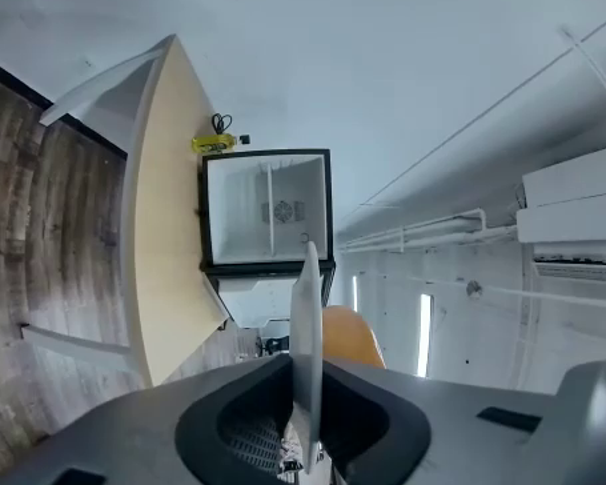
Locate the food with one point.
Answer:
[354,336]

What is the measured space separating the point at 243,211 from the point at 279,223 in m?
0.169

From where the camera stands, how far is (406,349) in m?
3.632

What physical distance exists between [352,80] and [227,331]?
3019 millimetres

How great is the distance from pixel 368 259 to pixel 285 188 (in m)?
4.750

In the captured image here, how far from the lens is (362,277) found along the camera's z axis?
527.5 cm

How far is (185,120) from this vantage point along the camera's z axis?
55.2cm

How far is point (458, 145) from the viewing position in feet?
3.628

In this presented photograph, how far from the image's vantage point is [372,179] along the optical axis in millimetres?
1793

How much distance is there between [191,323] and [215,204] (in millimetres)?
427

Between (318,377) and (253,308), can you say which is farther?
(253,308)

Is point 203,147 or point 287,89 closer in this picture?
point 203,147

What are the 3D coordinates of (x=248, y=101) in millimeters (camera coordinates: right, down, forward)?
(-237, -637, 792)

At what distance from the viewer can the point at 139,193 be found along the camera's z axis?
355mm

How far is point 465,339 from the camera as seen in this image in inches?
89.33

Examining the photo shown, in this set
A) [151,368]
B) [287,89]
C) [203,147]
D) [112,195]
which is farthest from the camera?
[112,195]

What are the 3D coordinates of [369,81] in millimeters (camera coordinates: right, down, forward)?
(279, -663, 697)

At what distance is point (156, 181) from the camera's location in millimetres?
417

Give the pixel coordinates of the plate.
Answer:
(304, 317)
